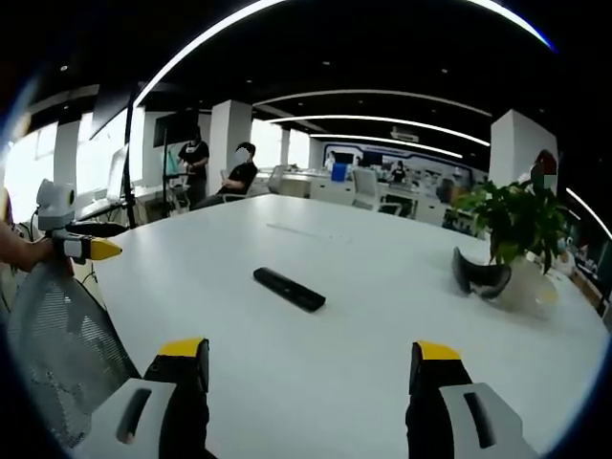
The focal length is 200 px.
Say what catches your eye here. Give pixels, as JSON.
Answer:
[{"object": "mesh office chair", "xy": [57, 344]}]

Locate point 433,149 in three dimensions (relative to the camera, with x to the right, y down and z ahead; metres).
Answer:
(3.549, -2.735, 4.412)

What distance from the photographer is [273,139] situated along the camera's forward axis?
5016 millimetres

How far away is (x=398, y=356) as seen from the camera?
0.720 ft

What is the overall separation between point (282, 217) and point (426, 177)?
5.551m

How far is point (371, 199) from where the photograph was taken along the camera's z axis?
79.14 inches

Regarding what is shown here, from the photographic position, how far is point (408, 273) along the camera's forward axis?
432 mm

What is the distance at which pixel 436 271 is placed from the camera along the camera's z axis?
1.483 ft

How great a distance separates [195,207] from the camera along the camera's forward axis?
208.0 cm

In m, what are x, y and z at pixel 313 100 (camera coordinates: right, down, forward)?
(0.114, -3.052, 3.434)

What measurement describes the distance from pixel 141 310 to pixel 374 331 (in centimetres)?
37.6

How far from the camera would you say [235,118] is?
318.1 centimetres

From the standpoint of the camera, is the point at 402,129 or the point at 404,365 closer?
the point at 404,365

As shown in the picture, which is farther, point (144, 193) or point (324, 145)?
point (324, 145)

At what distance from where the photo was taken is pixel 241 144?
2.075 m

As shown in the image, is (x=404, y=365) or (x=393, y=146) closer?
(x=404, y=365)

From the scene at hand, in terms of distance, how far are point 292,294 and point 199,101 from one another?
14.324ft

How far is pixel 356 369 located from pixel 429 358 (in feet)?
0.514
